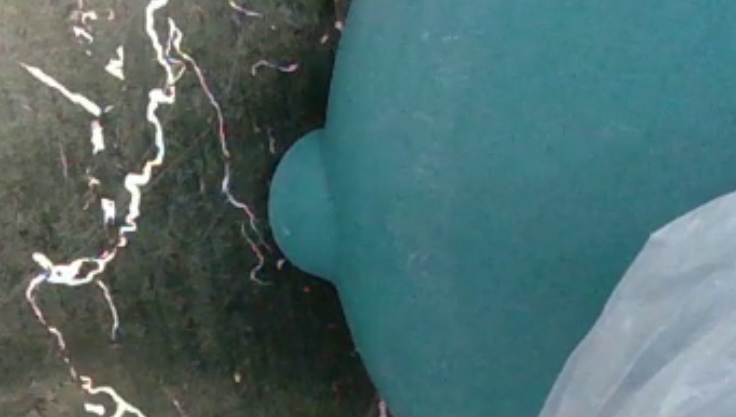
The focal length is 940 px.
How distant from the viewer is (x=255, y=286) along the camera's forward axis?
223mm

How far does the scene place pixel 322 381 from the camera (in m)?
0.242

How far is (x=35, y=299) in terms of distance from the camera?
0.185m

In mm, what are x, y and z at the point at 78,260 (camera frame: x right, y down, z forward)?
(-60, 11, 191)

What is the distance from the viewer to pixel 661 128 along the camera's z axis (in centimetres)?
13.1

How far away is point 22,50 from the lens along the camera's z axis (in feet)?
0.584

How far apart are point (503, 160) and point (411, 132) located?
0.023 m

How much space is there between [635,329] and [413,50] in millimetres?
79

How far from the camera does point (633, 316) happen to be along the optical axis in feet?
0.350

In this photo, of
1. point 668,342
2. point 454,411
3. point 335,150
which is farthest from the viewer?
point 335,150

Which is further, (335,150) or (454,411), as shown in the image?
(335,150)

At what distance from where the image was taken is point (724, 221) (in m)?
0.103

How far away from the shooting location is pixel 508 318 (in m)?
0.151

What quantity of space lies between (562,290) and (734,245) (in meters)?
0.042

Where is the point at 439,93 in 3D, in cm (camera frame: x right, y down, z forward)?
(1.2, -1.9, 16.2)

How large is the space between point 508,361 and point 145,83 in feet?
0.320

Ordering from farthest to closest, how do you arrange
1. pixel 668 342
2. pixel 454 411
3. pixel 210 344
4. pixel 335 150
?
pixel 210 344
pixel 335 150
pixel 454 411
pixel 668 342

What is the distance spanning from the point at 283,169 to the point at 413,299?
0.190ft

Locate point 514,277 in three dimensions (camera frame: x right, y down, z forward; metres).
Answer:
(0.023, 0.011, 0.149)

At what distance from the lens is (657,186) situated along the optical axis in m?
0.130

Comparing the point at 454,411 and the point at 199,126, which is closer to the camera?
the point at 454,411
